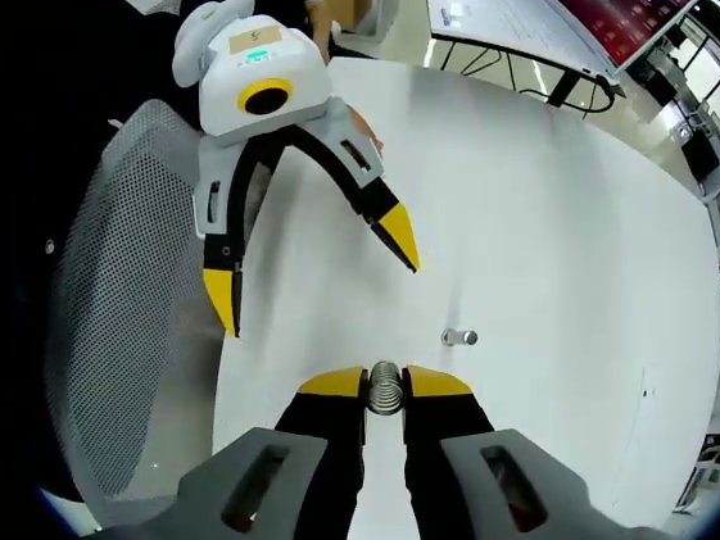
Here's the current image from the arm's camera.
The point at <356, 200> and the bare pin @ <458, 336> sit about 13.4 centimeters from each other.
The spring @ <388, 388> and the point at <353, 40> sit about 217.8 centimeters from each other.
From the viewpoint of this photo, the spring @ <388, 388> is 10.8 centimeters away.
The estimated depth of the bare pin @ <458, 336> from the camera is 20.8 centimeters.
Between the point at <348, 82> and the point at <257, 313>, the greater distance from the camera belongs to the point at <348, 82>.
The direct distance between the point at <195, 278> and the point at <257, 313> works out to 8.1 centimeters.
